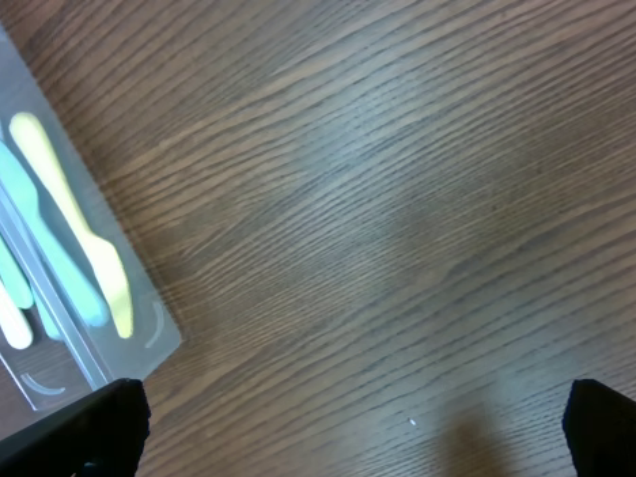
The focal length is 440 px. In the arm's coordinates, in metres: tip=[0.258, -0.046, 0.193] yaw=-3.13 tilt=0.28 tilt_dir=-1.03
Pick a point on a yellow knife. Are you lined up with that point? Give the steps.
Yellow knife: pixel (25, 127)
Going straight down, the gripper lands at: (394, 238)
Offset right in the picture ≈ -0.259 m
Offset up in the picture ≈ 0.072 m
Picture right, in the arm's axes = (cos(yaw), sin(yaw)) = (cos(-3.13), sin(-3.13)) = (-1.000, -0.012)
Picture up, in the arm's axes = (-sin(yaw), cos(yaw)) = (0.012, -1.000)
Move = offset right × picture right + offset up × picture up = -0.259 × (-1.000, -0.012) + 0.072 × (0.012, -1.000) = (0.260, -0.069) m
New position = tip + move = (0.258, -0.046) + (0.260, -0.069) = (0.518, -0.115) m
Length of the move = √(0.260² + (-0.069)²) = 0.269 m
Lined up (within 0.02 m)? 0.269 ≥ 0.02, so no
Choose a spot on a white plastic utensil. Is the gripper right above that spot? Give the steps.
White plastic utensil: pixel (10, 318)
Going straight down, the gripper lands at: (394, 238)
Offset right in the picture ≈ -0.300 m
Offset up in the picture ≈ -0.075 m
Picture right, in the arm's axes = (cos(yaw), sin(yaw)) = (cos(-3.13), sin(-3.13)) = (-1.000, -0.012)
Picture up, in the arm's axes = (-sin(yaw), cos(yaw)) = (0.012, -1.000)
Move = offset right × picture right + offset up × picture up = -0.300 × (-1.000, -0.012) + (-0.075) × (0.012, -1.000) = (0.299, 0.079) m
New position = tip + move = (0.258, -0.046) + (0.299, 0.079) = (0.557, 0.033) m
Length of the move = √(0.299² + 0.079²) = 0.309 m
Lined up (within 0.02 m)? 0.309 ≥ 0.02, so no
